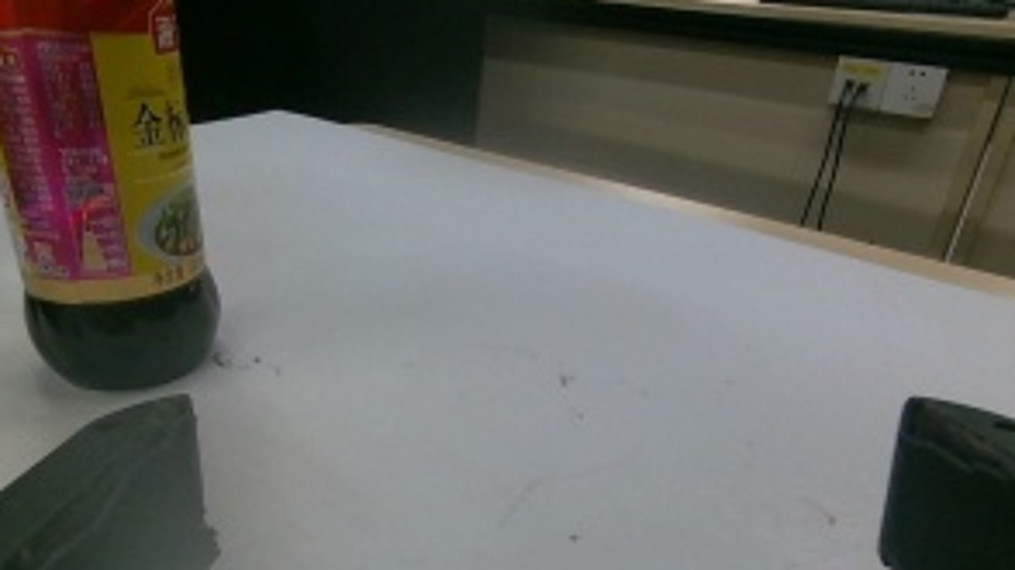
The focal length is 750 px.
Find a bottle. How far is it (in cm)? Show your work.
Pixel: (98, 184)
Endpoints: (0, 188), (188, 143)
Size in the image = sqrt((188 - 0)^2 + (188 - 143)^2) = 193 px
Actual size ≈ 5.7 cm
Depth = focal length * actual size / size in the image = 750 * 5.7 / 193 = 22.2 cm
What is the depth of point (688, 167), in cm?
154.7
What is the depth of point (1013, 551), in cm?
7.2
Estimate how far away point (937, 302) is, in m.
0.366
